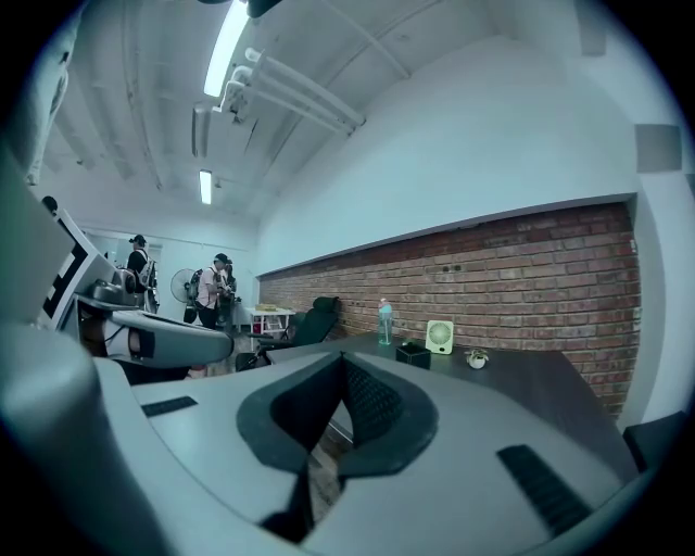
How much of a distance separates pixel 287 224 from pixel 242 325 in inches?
115.80

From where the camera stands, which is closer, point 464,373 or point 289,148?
point 464,373

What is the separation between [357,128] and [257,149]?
5.926 ft

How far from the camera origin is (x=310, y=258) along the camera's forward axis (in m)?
1.922

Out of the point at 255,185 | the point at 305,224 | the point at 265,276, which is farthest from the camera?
the point at 265,276

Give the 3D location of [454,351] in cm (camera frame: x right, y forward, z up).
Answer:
(56.7, 73.0, -41.3)

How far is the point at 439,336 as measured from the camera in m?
0.755

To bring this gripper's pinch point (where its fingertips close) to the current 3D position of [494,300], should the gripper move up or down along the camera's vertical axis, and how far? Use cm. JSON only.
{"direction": "down", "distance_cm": 9.0}

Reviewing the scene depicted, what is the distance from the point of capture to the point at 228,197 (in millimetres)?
3320

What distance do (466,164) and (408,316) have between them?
3.336ft

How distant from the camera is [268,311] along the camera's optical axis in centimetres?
225.2

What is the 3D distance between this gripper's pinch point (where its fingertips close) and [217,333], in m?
0.108

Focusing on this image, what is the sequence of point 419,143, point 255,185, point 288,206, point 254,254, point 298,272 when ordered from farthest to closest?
point 254,254, point 255,185, point 288,206, point 298,272, point 419,143

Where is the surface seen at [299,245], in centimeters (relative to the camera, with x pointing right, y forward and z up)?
(-65.8, 218.1, 37.6)

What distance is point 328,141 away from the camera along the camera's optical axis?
196.6cm

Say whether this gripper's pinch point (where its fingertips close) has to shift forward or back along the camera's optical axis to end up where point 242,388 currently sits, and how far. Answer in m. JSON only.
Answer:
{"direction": "back", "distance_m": 0.056}

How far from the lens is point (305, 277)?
2.260 metres

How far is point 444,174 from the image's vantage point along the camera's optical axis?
0.810m

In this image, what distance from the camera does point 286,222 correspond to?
2727 millimetres

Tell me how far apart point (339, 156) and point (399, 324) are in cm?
188.7

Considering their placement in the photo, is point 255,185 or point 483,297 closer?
point 483,297

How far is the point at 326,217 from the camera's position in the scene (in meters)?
1.736

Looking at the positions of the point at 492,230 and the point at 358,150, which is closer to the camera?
the point at 492,230

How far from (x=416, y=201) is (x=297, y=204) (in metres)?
2.035

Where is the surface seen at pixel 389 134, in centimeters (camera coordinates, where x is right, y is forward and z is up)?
(36.6, 115.2, 121.2)

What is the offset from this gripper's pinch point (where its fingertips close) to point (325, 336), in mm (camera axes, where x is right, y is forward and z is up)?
(-178, 1217, -476)

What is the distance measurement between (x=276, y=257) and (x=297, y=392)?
3.157 meters
